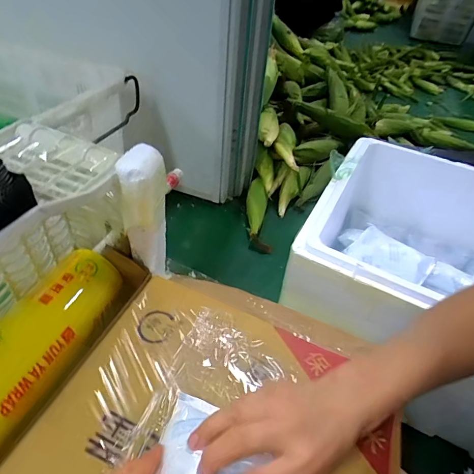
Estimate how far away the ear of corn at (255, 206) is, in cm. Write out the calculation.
Edge pixels: (256, 177), (256, 235)
Real size ≈ 16.6 cm
Apparent size = 235 − 177 = 58 px
Focal length ≈ 350 px
Distance = focal length × real size ÷ apparent size = 350 × 16.6 ÷ 58 = 100.2 cm
